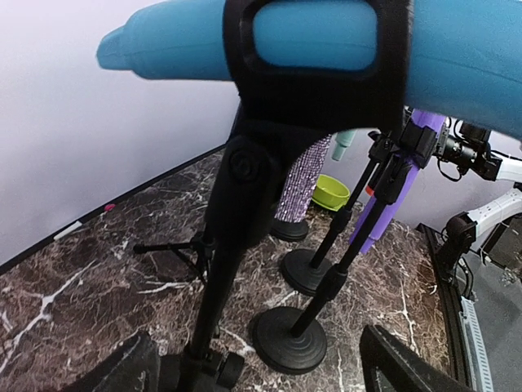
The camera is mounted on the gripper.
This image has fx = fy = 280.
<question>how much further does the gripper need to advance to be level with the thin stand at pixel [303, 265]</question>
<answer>Approx. 0.327 meters.</answer>
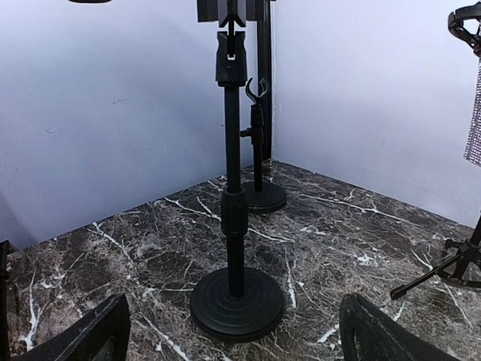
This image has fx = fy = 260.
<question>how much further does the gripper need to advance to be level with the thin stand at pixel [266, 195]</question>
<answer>Approx. 0.374 meters.</answer>
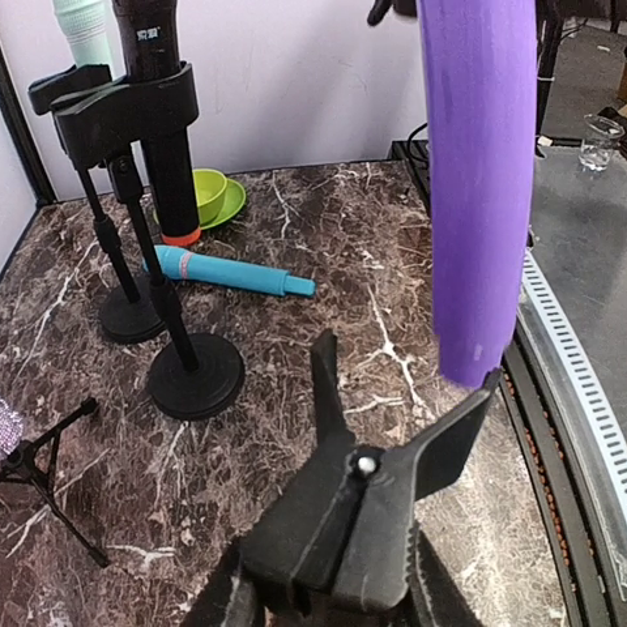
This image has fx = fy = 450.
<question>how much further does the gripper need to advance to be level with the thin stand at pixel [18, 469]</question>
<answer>Approx. 0.180 meters.</answer>
